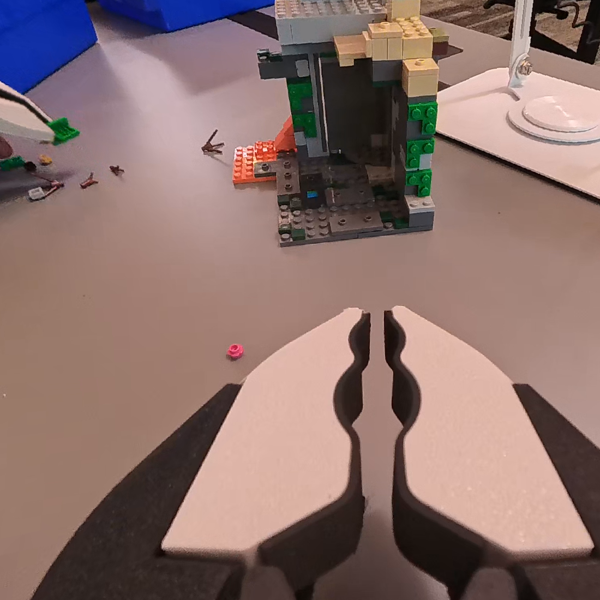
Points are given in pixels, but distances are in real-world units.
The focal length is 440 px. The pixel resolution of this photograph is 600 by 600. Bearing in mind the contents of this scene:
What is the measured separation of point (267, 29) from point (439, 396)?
2.101ft

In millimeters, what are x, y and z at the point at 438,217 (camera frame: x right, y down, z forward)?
(94, -53, 285)

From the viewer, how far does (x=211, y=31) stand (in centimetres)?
62.4

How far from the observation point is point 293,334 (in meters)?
0.23

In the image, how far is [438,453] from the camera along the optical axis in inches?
2.89

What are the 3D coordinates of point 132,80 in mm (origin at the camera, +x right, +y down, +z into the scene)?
(-162, -222, 518)

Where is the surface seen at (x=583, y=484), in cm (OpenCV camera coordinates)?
(4.7, 3.1, 6.3)

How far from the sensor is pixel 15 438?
208 mm

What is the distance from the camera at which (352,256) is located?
0.877 feet

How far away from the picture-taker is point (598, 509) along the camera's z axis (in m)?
0.06

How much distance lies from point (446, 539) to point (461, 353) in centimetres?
4.8

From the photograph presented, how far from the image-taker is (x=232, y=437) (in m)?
0.08

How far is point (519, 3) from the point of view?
35.6 centimetres

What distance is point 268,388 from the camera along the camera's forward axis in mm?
96
